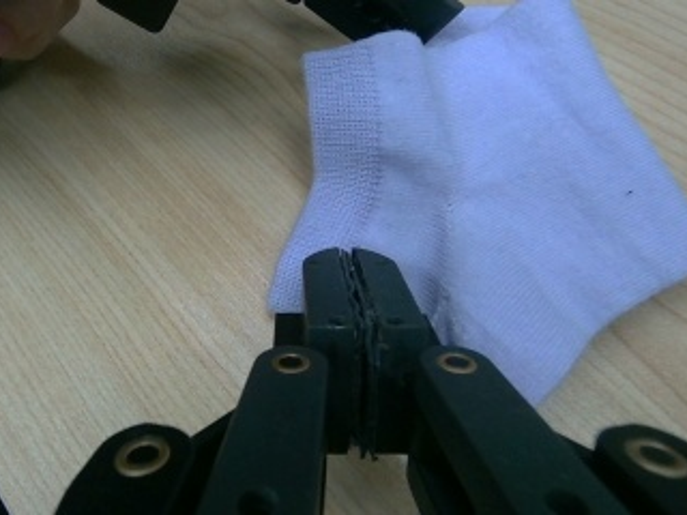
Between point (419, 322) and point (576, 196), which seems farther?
point (576, 196)

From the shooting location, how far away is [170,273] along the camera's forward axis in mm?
119

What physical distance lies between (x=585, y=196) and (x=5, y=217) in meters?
0.154

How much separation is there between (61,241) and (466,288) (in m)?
0.107

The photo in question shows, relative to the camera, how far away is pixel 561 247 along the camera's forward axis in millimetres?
102

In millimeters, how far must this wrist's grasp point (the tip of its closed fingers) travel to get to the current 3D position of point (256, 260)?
24

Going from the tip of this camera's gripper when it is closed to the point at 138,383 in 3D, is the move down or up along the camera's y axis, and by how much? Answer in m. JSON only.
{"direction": "down", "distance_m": 0.024}

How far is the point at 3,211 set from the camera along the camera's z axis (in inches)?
4.99

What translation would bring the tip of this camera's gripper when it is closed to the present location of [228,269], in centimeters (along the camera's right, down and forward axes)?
(-2.9, -0.3, 0.7)

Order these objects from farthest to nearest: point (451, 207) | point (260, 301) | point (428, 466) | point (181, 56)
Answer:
1. point (181, 56)
2. point (260, 301)
3. point (451, 207)
4. point (428, 466)

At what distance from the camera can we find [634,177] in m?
0.115

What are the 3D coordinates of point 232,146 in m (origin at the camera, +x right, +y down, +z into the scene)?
(-0.033, -0.033, 0.135)

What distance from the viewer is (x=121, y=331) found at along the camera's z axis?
0.112 m

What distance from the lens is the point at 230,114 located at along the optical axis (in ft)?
0.460

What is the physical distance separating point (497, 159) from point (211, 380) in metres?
0.080

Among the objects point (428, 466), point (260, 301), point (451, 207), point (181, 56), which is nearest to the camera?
point (428, 466)

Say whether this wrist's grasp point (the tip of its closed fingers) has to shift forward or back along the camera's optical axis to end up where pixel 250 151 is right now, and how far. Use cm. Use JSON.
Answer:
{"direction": "forward", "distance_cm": 2.2}

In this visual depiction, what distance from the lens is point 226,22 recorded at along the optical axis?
0.514 feet

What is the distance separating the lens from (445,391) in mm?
65

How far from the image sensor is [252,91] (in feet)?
0.472

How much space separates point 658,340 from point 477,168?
0.195 feet

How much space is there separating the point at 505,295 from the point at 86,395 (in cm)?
9.6

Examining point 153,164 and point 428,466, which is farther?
point 153,164

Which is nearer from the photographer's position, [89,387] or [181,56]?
[89,387]

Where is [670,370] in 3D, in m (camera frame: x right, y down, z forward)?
(0.073, 0.025, 0.110)

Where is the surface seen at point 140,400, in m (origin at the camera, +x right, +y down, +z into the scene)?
(-0.048, 0.034, 0.106)
